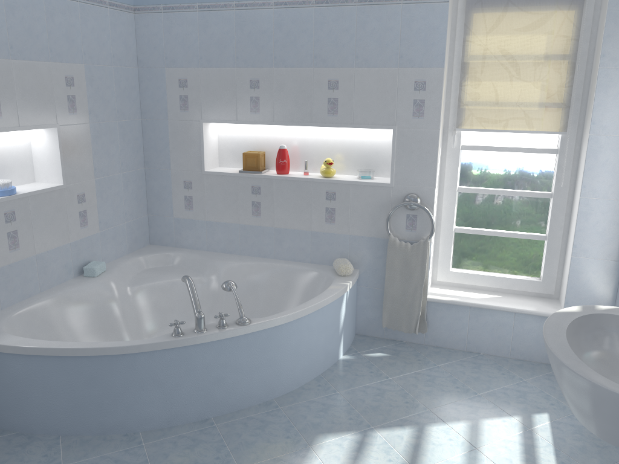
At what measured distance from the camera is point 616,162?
9.13 feet

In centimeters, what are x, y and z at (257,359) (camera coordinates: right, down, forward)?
(-26, 63, 265)

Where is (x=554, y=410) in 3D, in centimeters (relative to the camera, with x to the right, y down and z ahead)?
(123, 90, 269)

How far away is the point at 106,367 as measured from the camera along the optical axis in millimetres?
2375

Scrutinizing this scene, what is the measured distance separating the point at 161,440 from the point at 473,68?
2541 mm

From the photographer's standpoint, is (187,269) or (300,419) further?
(187,269)

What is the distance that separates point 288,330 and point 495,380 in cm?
120

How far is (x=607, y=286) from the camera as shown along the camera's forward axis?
2.94 metres

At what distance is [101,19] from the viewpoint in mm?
3181

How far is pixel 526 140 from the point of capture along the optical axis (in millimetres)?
3080

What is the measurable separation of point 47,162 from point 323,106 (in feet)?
5.27

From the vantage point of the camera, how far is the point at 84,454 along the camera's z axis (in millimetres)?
2328

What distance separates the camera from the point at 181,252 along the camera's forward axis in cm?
370

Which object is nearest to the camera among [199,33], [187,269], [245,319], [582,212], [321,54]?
[245,319]

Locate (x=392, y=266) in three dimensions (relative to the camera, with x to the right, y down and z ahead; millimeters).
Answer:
(499, 210, 3240)

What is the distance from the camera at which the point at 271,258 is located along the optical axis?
3571 millimetres

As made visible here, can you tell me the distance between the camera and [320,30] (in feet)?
10.2

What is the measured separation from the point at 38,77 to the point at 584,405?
9.31 ft

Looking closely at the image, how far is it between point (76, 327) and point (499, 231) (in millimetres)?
2516

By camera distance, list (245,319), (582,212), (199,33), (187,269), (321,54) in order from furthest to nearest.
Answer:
(187,269) > (199,33) > (321,54) > (582,212) > (245,319)

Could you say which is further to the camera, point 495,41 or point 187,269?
point 187,269

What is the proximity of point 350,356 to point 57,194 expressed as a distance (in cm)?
192

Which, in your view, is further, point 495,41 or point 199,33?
point 199,33
